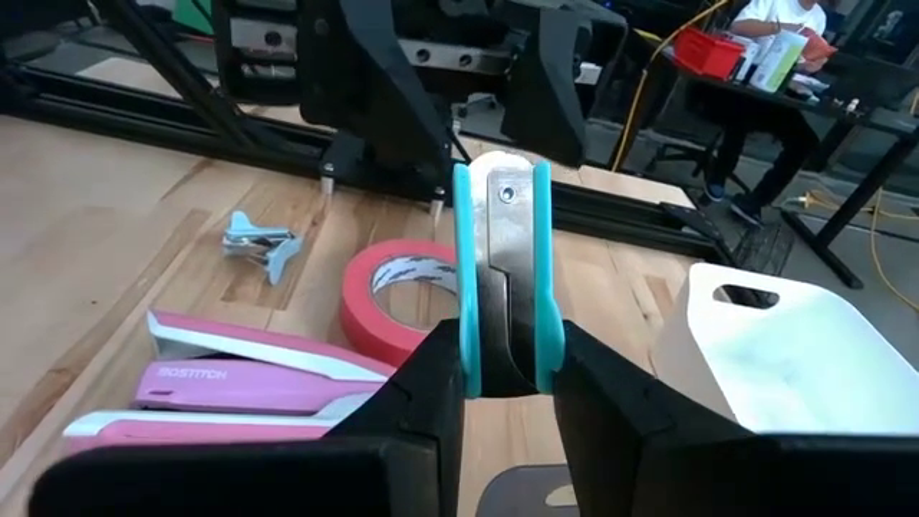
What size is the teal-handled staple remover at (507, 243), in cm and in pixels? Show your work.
True size ≈ 5.5 cm
Endpoints: (503, 152), (514, 393)
Size in the image = √((514 − 503)² + (393 − 152)²) = 241 px
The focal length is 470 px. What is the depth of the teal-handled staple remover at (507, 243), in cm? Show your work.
Distance = focal length × true size ÷ size in the image = 470 × 5.5 ÷ 241 = 10.7 cm
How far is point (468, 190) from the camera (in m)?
0.106
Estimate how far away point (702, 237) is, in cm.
52.5
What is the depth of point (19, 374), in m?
0.245
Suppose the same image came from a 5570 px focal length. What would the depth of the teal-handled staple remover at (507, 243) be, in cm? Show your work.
Distance = focal length × true size ÷ size in the image = 5570 × 5.5 ÷ 241 = 127.1 cm
